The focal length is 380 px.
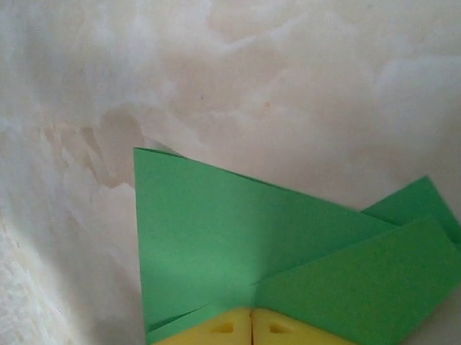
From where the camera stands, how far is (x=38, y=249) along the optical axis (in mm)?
211

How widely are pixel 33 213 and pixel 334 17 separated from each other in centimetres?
19.0

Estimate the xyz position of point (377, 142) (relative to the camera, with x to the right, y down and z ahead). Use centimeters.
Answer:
(2.4, -0.5, 6.1)

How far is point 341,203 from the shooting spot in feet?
0.224

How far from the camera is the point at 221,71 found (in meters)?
0.083

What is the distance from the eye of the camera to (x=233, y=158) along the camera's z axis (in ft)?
0.282

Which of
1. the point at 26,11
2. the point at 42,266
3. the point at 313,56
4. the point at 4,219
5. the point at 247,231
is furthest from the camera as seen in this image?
the point at 4,219

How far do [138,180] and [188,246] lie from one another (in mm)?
26

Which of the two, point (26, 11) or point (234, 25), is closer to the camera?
point (234, 25)

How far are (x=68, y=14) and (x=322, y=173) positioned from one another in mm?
103

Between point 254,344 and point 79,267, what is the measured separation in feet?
0.409

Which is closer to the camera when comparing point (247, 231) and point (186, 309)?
point (247, 231)

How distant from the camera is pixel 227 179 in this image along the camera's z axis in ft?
0.289

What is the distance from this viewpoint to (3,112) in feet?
0.653

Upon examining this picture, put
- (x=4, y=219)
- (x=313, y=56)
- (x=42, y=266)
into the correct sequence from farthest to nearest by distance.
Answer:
(x=4, y=219), (x=42, y=266), (x=313, y=56)

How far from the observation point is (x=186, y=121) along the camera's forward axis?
3.74 inches

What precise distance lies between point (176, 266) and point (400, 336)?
66 millimetres

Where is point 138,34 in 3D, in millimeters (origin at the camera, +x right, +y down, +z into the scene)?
(-24, -36, 101)

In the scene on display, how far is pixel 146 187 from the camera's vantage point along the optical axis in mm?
114

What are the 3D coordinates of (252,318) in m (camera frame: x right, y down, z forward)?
(0.005, 0.032, 0.083)

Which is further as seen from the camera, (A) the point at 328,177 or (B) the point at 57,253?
(B) the point at 57,253

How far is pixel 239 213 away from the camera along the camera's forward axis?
89 mm
